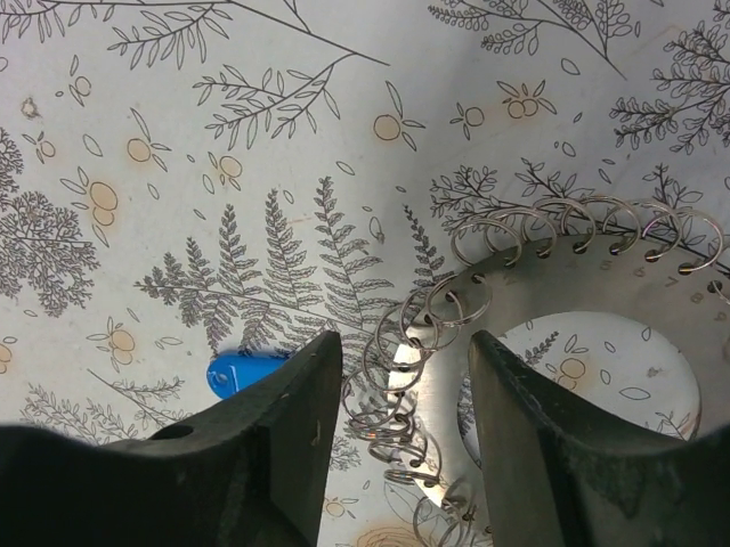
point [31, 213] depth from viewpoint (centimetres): 19.7
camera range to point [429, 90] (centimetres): 15.1
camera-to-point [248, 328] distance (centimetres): 19.5
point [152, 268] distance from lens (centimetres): 19.4
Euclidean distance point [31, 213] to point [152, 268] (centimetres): 5.0
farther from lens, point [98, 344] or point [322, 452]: point [98, 344]
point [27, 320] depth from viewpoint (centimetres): 21.6
